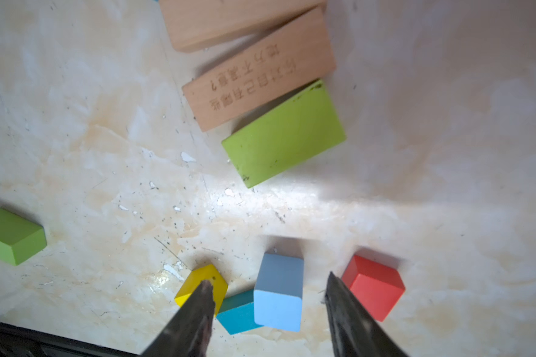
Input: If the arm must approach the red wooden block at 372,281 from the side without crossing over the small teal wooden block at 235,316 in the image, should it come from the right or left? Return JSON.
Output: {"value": "right"}
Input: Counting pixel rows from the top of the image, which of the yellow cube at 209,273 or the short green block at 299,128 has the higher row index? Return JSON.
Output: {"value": "the yellow cube"}
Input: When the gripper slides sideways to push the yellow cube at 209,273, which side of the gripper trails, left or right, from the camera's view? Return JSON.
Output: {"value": "right"}
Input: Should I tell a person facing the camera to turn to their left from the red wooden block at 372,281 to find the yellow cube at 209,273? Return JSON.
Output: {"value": "no"}
